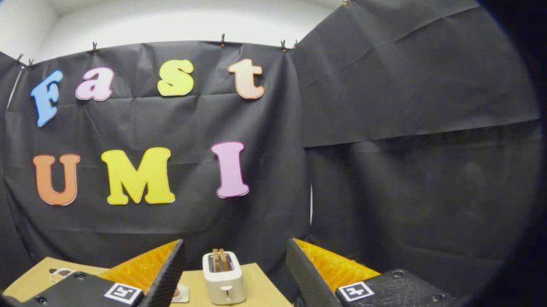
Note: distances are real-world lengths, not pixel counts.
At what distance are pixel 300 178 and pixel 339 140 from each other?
327 mm

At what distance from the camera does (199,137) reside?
0.945 metres

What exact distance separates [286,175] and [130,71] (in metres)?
1.068

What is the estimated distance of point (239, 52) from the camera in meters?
1.115

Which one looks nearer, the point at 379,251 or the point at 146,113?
the point at 379,251

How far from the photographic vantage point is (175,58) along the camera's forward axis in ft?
3.113

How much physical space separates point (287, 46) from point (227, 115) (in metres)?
0.792

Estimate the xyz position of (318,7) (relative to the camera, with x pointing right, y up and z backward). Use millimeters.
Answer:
(509, 1550, -1408)

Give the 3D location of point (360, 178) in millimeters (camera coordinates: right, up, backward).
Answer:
(357, -113, -780)

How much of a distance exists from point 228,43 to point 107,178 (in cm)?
112.9

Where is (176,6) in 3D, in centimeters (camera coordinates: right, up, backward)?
(-68.0, 134.8, -105.8)

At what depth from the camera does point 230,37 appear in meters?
1.131

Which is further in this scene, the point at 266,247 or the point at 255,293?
the point at 266,247

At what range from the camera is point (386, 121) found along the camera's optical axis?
2.125 ft

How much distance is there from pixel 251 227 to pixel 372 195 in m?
0.608

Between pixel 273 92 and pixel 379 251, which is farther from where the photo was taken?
pixel 273 92

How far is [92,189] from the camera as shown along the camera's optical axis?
0.666 meters

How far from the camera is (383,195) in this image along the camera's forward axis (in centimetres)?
66.7

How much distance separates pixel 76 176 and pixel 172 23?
1.274 meters

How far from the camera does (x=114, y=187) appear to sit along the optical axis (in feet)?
2.376

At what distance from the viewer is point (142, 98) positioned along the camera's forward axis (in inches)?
33.14
